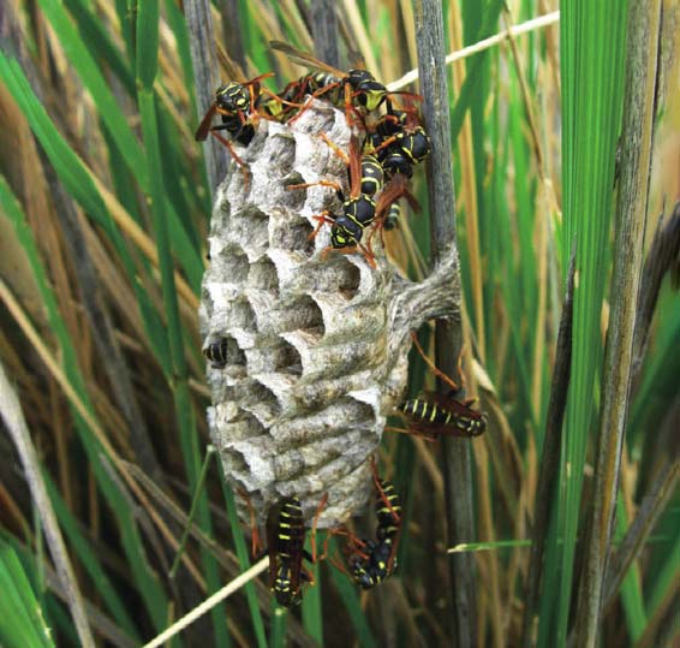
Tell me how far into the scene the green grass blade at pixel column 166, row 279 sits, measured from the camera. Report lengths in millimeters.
170 mm
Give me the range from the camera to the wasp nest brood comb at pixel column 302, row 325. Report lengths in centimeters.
15.8 cm
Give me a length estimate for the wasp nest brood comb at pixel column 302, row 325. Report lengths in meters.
0.058 m
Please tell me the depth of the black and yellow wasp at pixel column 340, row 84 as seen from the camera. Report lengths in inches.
6.5 in
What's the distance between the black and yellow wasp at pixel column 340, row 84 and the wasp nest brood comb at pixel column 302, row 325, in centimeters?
3.7 cm
